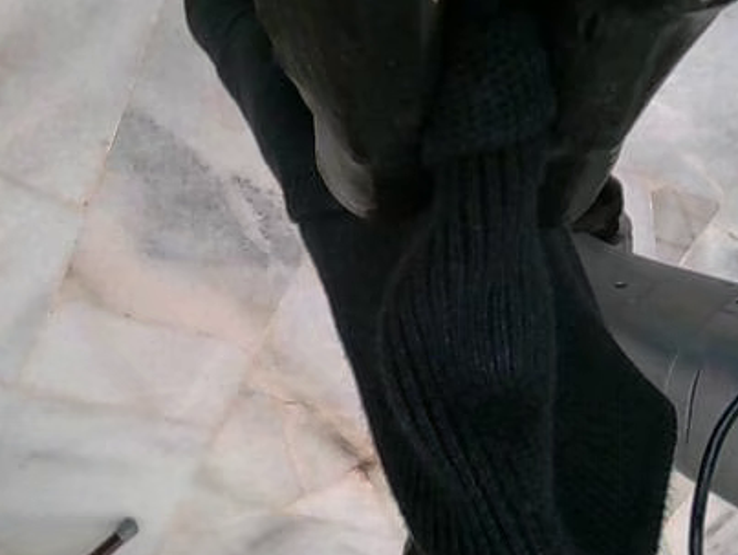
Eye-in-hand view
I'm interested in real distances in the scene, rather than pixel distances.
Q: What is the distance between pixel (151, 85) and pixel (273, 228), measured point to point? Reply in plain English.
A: 0.210 m or so.
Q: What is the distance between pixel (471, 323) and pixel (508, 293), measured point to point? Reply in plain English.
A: 0.004 m or so.
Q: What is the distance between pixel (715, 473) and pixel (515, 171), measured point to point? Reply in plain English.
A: 0.293 m or so.
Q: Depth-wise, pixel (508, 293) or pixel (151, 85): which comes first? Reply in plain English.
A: Pretty sure it's pixel (508, 293).
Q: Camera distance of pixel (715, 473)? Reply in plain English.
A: 0.306 m from the camera.
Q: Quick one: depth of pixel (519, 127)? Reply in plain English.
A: That's 0.061 m.
